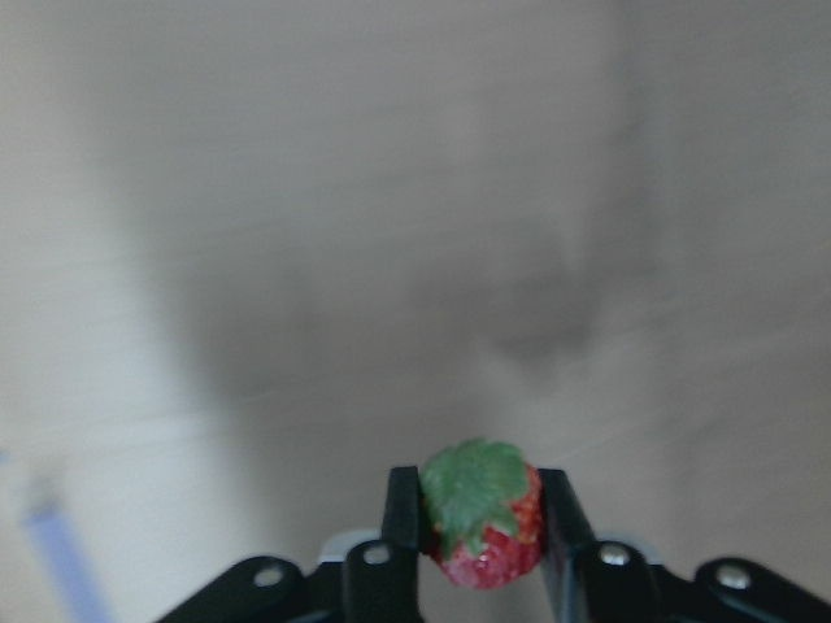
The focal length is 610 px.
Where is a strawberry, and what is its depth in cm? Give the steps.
Pixel: (481, 487)
Opposite edges: (481, 439), (481, 587)
Span in the image = 587 - 439 = 148 px
Real span ≈ 3.4 cm
Distance from the camera = focal length × real span / span in the image = 610 × 3.4 / 148 = 14.0 cm
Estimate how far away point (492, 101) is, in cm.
16.8
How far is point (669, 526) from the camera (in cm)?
21.2
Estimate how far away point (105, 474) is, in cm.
19.8
